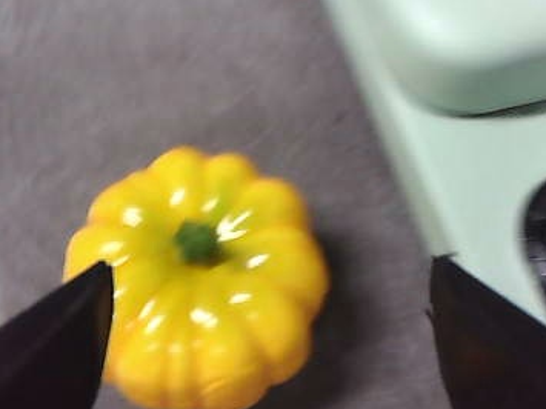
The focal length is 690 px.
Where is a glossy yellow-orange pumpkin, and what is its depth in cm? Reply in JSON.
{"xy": [208, 245], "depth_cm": 19.9}
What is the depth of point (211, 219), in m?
0.210
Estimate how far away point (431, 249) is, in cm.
21.4
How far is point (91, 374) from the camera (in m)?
0.109
